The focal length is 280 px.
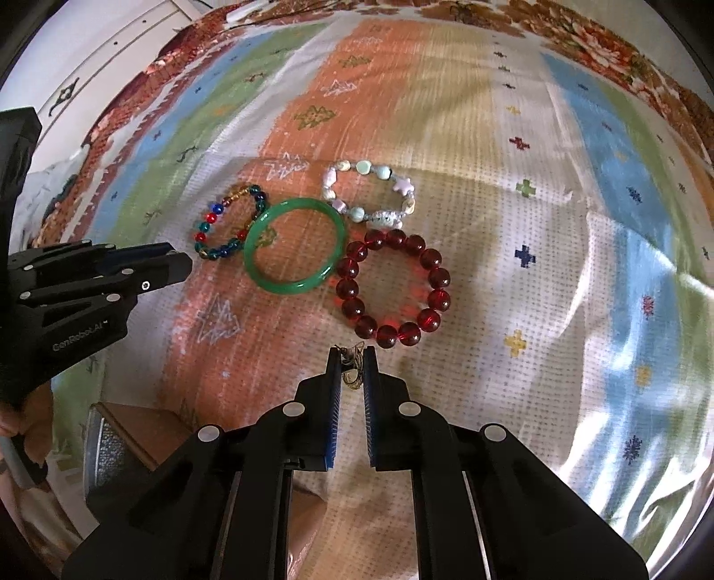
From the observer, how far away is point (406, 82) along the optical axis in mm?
225

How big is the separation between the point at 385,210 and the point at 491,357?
11.4 centimetres

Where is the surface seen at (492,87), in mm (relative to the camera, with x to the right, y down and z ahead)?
(150, -225, 210)

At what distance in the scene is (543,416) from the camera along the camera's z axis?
0.392 ft

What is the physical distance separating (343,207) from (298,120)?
129mm

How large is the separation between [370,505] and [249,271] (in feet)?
0.548

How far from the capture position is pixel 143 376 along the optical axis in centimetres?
16.2

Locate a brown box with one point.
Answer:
(134, 428)

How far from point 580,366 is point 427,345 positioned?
0.105 metres

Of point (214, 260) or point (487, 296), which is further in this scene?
point (214, 260)

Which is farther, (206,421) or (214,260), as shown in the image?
(214,260)

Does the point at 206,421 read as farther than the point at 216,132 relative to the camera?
No

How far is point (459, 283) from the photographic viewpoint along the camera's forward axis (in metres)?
0.155

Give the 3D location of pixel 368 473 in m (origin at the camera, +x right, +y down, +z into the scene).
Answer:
(0.007, 0.100, 0.129)

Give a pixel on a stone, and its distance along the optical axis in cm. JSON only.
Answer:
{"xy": [352, 362], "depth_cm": 13.0}

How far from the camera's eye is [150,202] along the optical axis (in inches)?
8.81

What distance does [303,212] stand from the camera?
18.9cm

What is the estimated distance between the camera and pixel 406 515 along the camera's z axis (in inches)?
4.48

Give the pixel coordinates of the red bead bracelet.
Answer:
(395, 287)

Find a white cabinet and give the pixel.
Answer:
(101, 58)

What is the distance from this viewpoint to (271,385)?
153 mm
